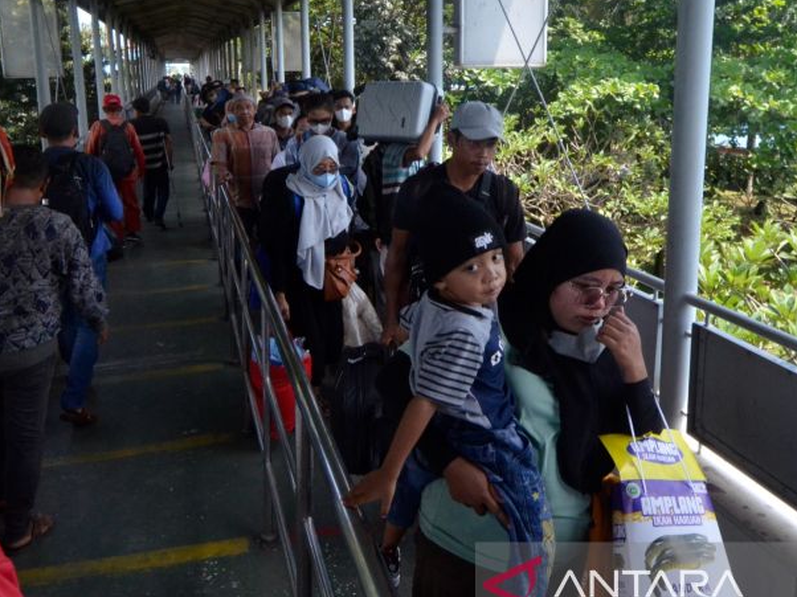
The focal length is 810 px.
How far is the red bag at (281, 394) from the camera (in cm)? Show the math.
Endpoints: (276, 362), (276, 438)
True span: about 32.1 cm
Apparent span = 438 - 362 = 76 px
Distance from the camera = focal length * true span / apparent span = 810 * 32.1 / 76 = 342.1 cm
